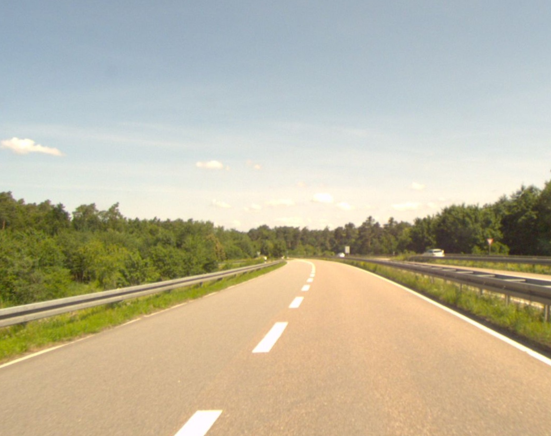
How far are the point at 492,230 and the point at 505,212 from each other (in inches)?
211

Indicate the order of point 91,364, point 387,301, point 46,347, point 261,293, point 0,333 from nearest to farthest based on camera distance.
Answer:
point 91,364 → point 0,333 → point 46,347 → point 387,301 → point 261,293

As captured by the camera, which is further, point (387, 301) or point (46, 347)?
point (387, 301)

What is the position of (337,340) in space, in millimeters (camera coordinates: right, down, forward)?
(1242, 2328, 8866)

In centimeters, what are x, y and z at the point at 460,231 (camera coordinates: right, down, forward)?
(2785, 197, 6755)

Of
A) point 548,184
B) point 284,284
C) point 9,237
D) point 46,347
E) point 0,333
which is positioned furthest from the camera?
point 9,237

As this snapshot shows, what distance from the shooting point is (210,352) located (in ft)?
27.5

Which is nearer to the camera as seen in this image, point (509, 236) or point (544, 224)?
point (544, 224)

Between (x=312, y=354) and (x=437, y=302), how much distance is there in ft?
23.8

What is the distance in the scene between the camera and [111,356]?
853 cm

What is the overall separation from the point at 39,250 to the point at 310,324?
63961 mm

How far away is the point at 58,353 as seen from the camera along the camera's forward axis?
9.32m

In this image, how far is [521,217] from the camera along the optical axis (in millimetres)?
65799

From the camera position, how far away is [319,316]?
1227 cm

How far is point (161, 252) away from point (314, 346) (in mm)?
75299

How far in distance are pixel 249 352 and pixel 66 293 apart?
144 ft

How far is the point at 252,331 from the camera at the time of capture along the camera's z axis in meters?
10.4

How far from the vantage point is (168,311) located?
15028 mm

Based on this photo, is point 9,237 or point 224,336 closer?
point 224,336

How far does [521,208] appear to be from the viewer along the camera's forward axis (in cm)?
6398

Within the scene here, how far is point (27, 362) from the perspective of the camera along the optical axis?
8613 millimetres

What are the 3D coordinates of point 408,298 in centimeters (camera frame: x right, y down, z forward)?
(464, 271, 1566)

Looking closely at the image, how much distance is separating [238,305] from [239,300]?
65.2 inches
